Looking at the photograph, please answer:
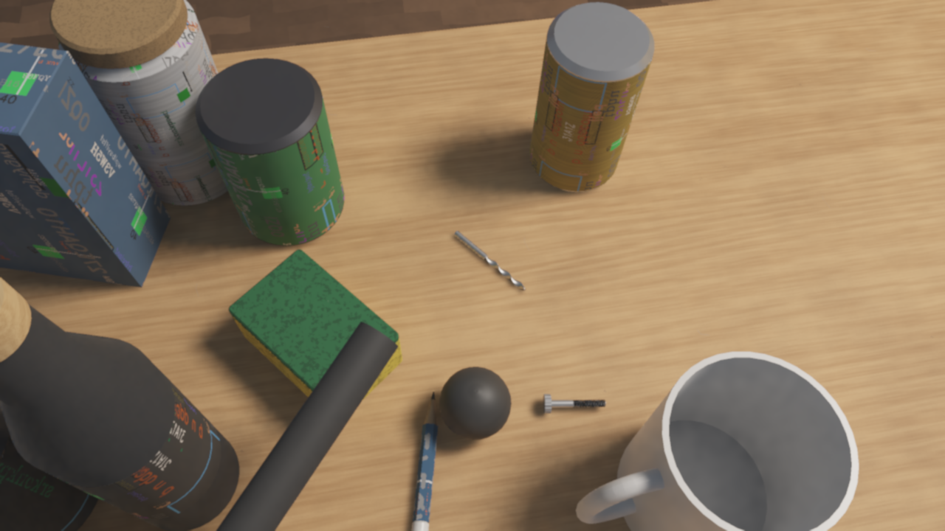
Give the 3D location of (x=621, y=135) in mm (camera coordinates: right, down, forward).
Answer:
(99, -87, 488)

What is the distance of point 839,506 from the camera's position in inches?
12.81

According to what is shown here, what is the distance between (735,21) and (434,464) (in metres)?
0.454

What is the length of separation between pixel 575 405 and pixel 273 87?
26.4 centimetres

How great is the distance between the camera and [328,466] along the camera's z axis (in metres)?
0.434

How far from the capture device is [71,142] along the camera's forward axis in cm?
39.0

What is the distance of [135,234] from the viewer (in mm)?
469

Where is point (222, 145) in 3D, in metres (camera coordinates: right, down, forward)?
(-0.142, -0.068, 0.414)

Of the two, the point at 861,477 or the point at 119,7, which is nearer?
the point at 119,7

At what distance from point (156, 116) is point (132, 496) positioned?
0.725 ft

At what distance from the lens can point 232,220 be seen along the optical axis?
516 millimetres

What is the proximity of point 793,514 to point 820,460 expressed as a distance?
1.45 inches

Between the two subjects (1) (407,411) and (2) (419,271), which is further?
(2) (419,271)

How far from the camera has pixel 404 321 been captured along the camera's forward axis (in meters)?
0.481

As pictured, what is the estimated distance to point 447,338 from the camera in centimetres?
47.6

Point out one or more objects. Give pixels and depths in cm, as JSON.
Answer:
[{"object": "jar", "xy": [148, 85], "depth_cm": 41.4}]

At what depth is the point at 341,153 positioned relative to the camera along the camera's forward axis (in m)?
0.547

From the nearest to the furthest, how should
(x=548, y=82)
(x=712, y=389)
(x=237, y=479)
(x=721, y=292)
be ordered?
(x=712, y=389)
(x=237, y=479)
(x=548, y=82)
(x=721, y=292)
